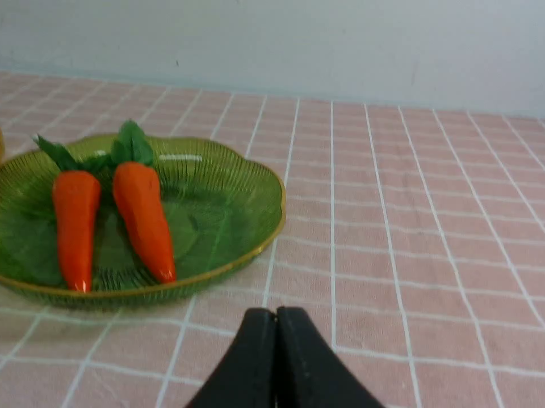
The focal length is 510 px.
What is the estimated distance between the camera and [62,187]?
0.367 meters

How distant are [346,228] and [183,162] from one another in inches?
6.26

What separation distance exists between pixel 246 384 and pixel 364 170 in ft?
1.296

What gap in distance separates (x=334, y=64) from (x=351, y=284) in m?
0.432

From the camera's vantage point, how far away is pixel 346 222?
0.395 m

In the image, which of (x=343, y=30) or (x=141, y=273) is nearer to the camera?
(x=141, y=273)

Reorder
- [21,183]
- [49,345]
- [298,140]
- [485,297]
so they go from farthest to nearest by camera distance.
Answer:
[298,140] > [21,183] > [485,297] > [49,345]

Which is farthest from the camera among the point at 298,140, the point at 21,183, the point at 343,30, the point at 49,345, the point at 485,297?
the point at 343,30

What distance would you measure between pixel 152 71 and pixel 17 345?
0.507 meters

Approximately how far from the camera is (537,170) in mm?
483

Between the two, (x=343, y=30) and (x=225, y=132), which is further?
(x=343, y=30)

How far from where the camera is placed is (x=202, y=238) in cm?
38.0

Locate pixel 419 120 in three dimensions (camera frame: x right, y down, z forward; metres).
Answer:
(0.157, -0.089, 0.558)

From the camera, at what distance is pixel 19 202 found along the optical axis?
38.6 centimetres

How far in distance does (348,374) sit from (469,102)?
69.5cm

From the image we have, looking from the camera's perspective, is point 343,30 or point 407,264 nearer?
point 407,264

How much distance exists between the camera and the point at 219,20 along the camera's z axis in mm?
681

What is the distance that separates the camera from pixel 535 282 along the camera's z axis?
1.166 feet

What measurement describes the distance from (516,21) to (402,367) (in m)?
0.547

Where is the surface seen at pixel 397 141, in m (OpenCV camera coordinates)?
(0.123, -0.061, 0.514)

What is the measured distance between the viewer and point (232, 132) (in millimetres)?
540

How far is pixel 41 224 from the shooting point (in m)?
0.379

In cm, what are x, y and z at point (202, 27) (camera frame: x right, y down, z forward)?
(-9.2, -23.4, 68.6)
